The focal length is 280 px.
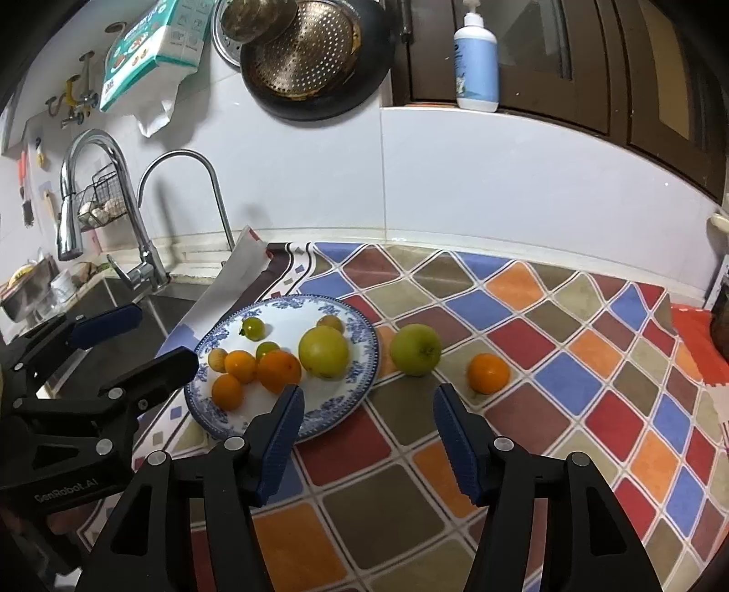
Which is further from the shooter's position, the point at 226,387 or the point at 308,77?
the point at 308,77

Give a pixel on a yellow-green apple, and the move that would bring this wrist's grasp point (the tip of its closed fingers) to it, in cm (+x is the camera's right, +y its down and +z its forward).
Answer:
(324, 348), offset (-4.1, -0.5, 12.1)

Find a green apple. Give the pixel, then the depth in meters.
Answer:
(415, 349), 0.247 meters

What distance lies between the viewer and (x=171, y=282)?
51.3 cm

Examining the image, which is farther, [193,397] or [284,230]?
[284,230]

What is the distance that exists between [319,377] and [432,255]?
0.24 meters

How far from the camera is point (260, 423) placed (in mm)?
87

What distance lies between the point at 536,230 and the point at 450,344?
0.749 ft

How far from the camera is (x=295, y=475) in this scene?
0.19 m

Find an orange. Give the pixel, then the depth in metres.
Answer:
(486, 373), 0.228 metres

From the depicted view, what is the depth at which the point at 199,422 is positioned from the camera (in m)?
0.21

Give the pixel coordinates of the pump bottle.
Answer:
(475, 64)

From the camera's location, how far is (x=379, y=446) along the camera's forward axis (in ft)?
0.70

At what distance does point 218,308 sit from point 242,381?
16.8cm

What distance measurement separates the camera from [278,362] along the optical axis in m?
0.24

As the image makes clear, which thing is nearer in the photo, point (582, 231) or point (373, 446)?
point (373, 446)

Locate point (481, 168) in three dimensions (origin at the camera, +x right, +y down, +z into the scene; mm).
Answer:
(153, -197, 322)

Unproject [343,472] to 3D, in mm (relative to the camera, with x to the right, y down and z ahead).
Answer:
(-20, 125, 195)

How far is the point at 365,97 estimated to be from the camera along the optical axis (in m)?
0.29

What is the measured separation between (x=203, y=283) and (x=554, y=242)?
0.63m

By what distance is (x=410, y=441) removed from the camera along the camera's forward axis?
8.45 inches
